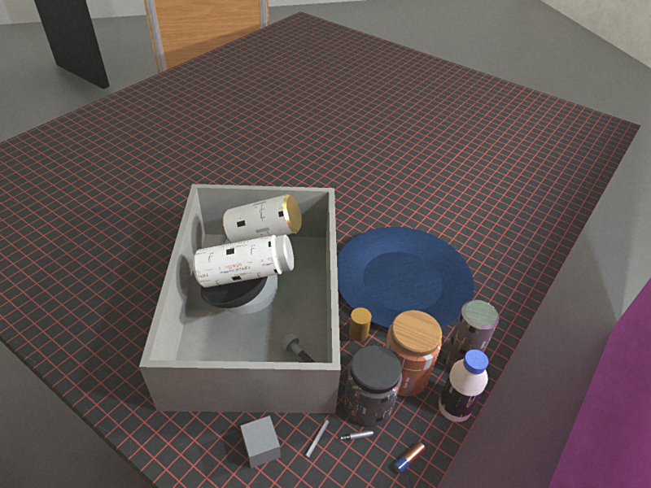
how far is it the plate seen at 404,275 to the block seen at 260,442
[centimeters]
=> About 40.9 cm
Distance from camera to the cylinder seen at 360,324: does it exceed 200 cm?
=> Nope
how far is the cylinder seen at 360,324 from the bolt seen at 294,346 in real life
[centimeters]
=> About 11.0 cm
